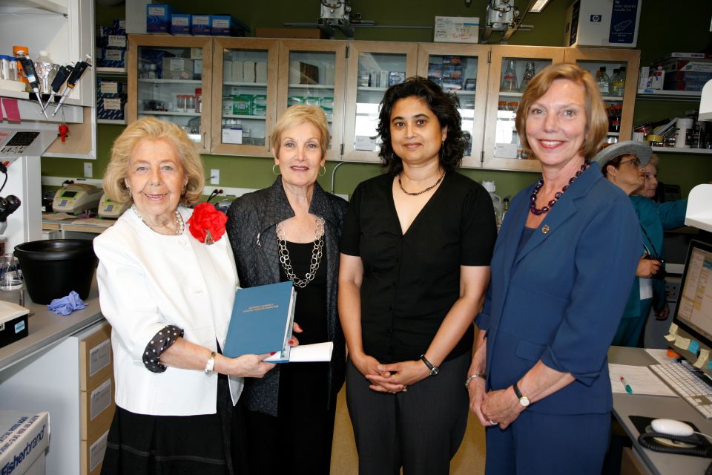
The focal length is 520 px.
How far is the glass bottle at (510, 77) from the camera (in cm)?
377.3
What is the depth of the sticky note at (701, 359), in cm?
177.1
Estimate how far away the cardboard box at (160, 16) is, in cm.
389.3
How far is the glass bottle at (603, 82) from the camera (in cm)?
372.5
